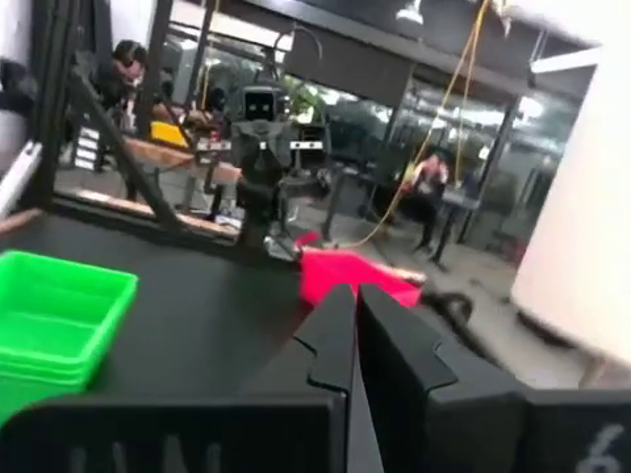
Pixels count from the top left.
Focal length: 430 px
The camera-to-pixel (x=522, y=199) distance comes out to 4.79 meters.
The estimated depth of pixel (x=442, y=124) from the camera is 4.57 meters.
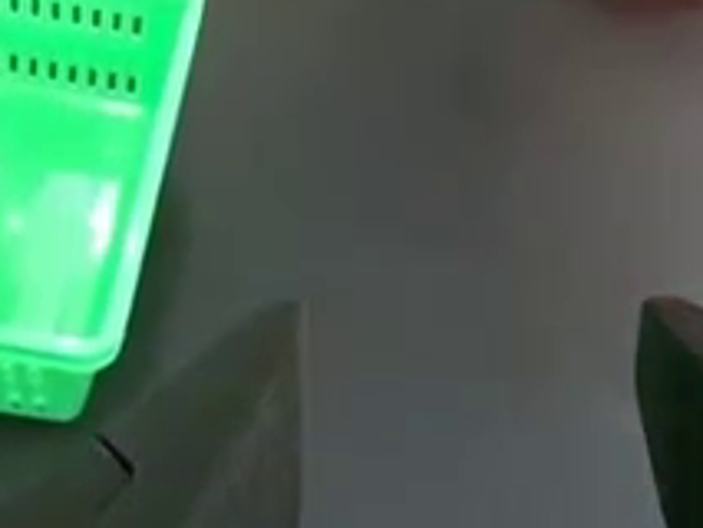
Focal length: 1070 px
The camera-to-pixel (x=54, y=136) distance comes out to 0.38 meters.
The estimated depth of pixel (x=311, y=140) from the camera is 0.41 meters.
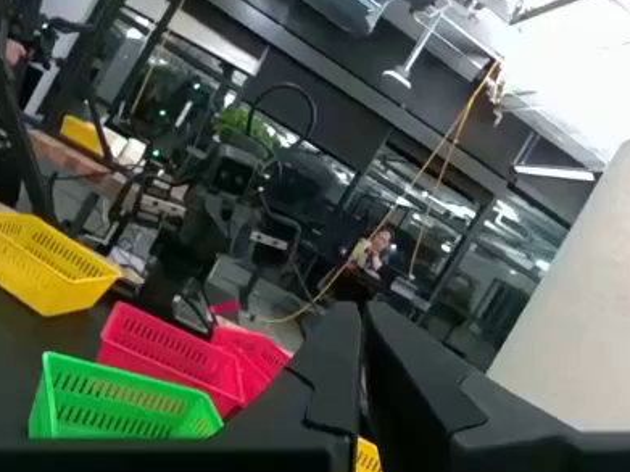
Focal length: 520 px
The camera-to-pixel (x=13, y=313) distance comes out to 0.54 meters.
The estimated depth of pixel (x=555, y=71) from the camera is 3.75 meters.
